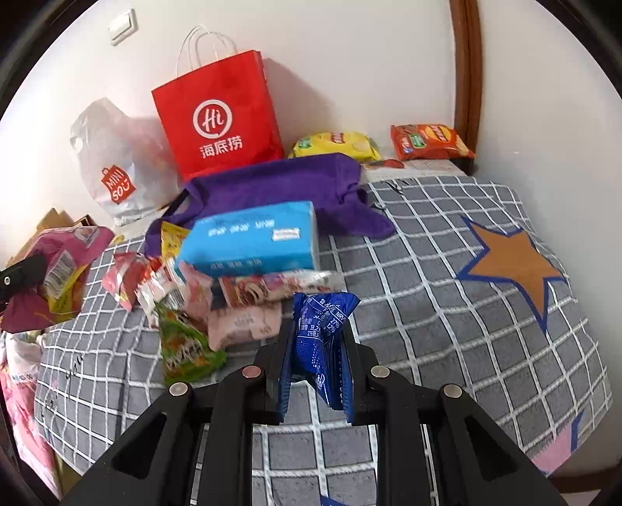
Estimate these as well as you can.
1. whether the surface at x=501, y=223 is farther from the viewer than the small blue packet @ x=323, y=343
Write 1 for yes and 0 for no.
1
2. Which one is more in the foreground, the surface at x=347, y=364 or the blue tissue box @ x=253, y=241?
surface at x=347, y=364
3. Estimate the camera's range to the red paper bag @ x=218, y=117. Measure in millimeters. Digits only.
377
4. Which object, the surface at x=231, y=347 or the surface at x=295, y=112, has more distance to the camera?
surface at x=295, y=112
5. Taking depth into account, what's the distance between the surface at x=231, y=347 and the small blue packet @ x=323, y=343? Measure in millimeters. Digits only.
151
